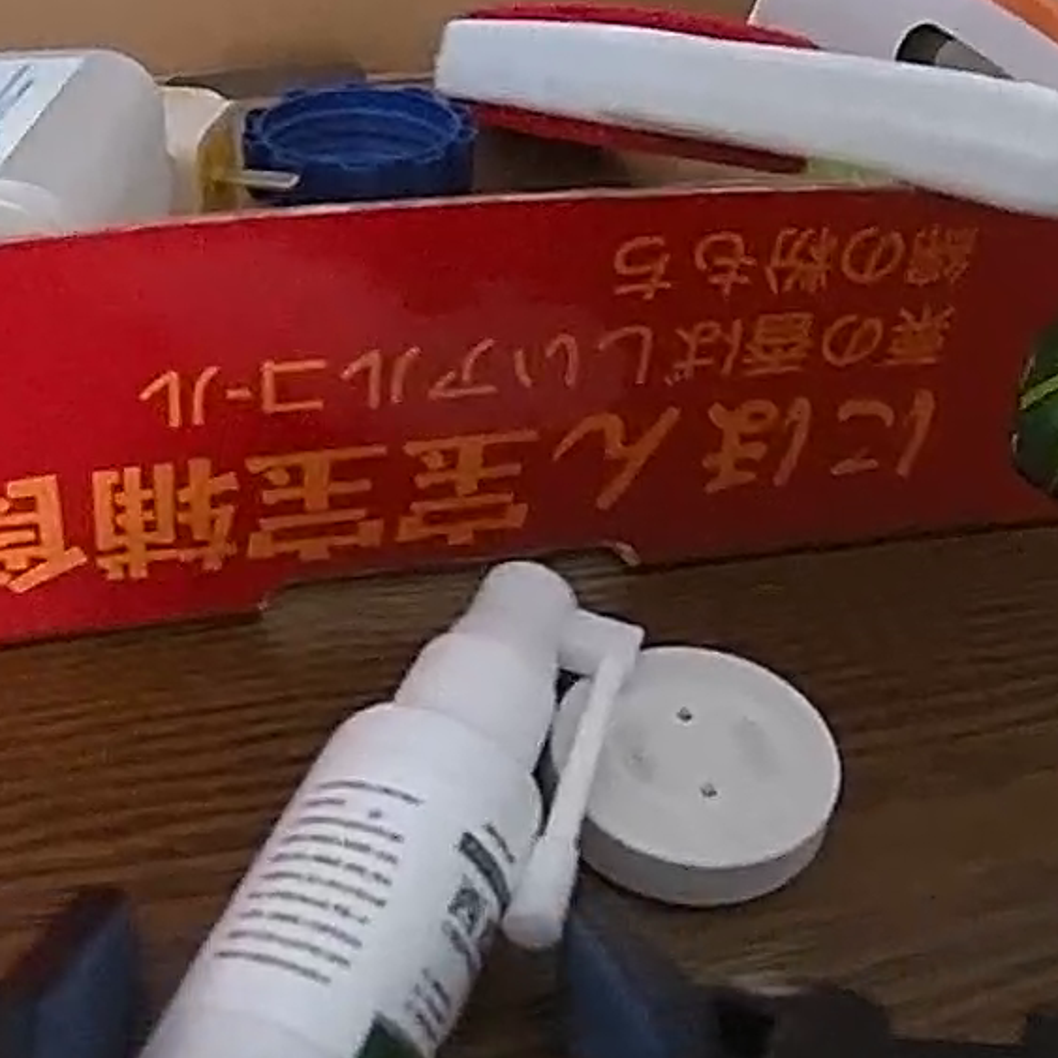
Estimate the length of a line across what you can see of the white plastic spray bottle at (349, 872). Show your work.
Physical size ≈ 2.7 cm
Edge pixels: (277, 826), (482, 959)
Size in pixels = √((482 − 277)² + (959 − 826)²) = 244 px
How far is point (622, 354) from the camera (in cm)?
19.3
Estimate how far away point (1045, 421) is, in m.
0.219
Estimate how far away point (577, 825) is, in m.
0.169
